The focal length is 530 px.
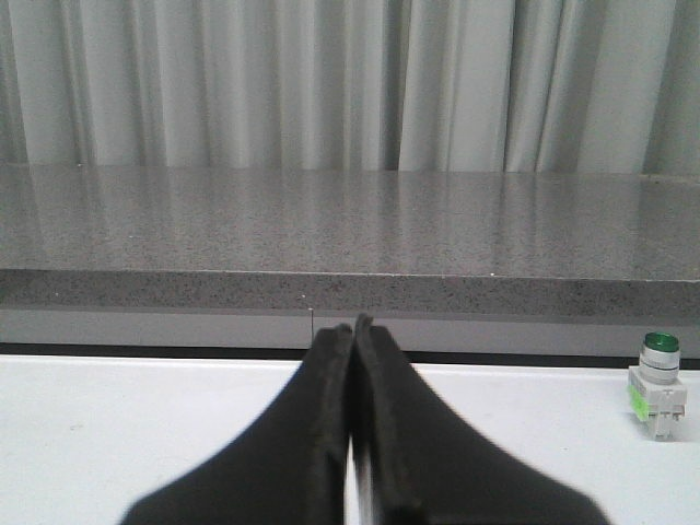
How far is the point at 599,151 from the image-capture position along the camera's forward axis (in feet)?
3.760

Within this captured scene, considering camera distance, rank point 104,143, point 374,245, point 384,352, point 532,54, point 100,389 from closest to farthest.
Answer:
point 384,352 < point 100,389 < point 374,245 < point 532,54 < point 104,143

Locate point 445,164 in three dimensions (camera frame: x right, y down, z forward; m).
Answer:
(0.199, -0.155, 1.129)

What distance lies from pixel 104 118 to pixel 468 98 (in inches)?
29.37

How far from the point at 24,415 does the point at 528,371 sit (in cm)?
46.2

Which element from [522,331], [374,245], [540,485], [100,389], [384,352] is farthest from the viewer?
[374,245]

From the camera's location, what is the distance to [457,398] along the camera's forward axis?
1.608ft

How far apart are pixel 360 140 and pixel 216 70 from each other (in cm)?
33.0

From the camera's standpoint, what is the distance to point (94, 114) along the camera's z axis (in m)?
1.113

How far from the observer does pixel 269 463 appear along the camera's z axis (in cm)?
6.7

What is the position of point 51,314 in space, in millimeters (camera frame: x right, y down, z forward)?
(-302, 77, 547)

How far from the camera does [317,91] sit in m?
1.082

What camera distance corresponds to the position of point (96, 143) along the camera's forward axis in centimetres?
113.3

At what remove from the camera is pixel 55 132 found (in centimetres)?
114.0

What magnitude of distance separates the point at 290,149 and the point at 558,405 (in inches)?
31.89

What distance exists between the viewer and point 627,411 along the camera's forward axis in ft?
1.536

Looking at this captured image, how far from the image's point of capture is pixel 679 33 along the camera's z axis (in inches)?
42.16

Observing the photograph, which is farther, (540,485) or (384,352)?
(384,352)

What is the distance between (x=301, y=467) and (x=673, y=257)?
23.90 inches

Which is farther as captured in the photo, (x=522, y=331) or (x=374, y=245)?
(x=374, y=245)

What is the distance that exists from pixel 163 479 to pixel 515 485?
39.2cm

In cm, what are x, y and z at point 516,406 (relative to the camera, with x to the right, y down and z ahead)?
(14.7, 14.9, 47.7)

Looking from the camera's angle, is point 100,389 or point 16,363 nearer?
point 100,389
